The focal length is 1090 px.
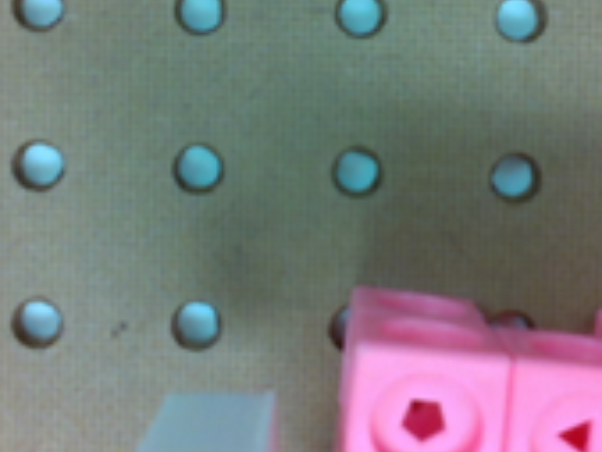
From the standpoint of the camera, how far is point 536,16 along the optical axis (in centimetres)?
16.9

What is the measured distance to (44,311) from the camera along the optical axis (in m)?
0.177

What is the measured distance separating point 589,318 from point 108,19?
0.089 m

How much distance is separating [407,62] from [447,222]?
0.026 metres

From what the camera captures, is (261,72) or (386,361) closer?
(386,361)

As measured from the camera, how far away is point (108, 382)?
0.581 ft

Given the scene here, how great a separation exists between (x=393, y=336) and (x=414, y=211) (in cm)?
3.4

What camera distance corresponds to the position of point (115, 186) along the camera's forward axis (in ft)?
0.567

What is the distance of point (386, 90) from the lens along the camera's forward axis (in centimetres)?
16.9

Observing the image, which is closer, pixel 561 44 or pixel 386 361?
pixel 386 361

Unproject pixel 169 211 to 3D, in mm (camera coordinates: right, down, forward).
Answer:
(-21, -2, 173)

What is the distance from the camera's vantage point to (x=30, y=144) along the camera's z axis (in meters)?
0.173

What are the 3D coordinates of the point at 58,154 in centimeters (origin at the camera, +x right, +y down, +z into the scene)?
(-3.8, -1.1, 17.4)

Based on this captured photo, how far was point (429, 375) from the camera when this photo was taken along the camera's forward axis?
0.136 m

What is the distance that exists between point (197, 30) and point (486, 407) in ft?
0.246

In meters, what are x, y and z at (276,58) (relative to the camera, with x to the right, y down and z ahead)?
(-0.004, -0.026, 0.169)

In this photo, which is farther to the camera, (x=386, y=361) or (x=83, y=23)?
(x=83, y=23)

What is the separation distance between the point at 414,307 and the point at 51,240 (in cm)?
5.8

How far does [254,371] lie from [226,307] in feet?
0.037

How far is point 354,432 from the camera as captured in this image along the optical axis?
5.40 inches

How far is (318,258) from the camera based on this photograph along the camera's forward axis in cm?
17.3
